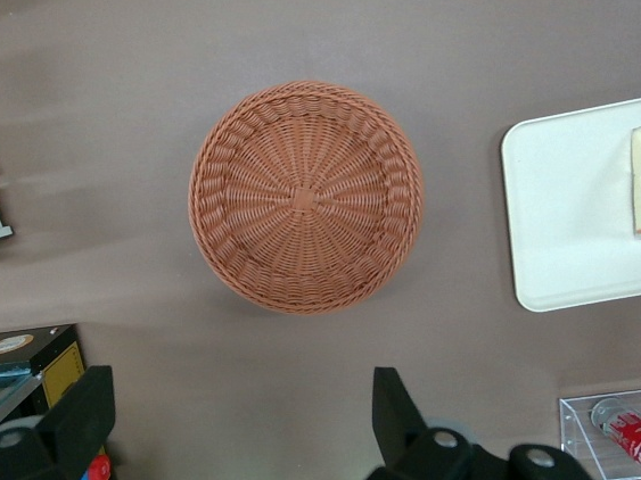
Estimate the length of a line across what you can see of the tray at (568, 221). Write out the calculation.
Actual size ≈ 26.5 cm
Edges: (569, 112), (587, 302)
Size in pixels = sqrt((587 - 569)^2 + (302 - 112)^2) = 191 px
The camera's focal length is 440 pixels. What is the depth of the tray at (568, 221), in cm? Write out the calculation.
Depth = focal length * actual size / size in pixels = 440 * 26.5 / 191 = 61.0 cm
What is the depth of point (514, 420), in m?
0.66
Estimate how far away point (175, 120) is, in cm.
59.4
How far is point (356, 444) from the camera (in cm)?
67.8
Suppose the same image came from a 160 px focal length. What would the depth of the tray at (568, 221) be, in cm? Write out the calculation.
Depth = focal length * actual size / size in pixels = 160 * 26.5 / 191 = 22.2 cm
